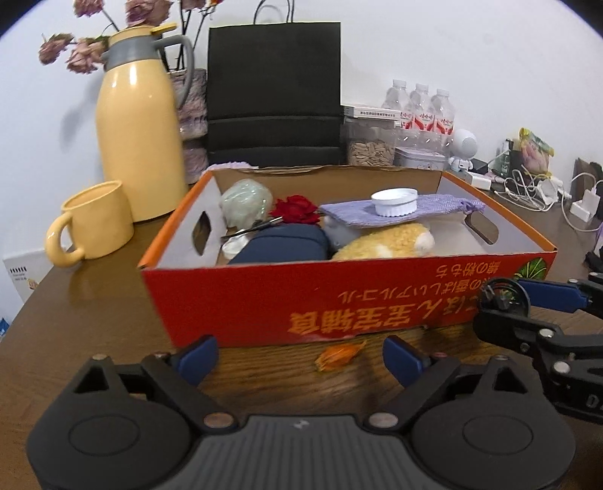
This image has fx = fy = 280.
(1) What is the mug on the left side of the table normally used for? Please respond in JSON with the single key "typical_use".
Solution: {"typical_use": "holding drinks"}
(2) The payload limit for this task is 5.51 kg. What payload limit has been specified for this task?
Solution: 5.51 kg
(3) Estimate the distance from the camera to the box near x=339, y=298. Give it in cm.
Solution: 16.5
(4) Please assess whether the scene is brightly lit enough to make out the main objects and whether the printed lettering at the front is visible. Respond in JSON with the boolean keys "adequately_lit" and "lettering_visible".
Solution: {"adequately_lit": true, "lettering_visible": true}
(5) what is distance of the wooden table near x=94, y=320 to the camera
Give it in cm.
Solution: 20.4
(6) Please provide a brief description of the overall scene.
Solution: An open red cardboard box with an orange rim holds assorted items on a brown wooden table, with black gripper parts in the foreground. A yellow jug and a matching mug stand to the left, while a black paper bag, clear bottles and white cables are visible towards the back. The wall behind is pale.
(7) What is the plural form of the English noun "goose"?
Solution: The plural is "geese".
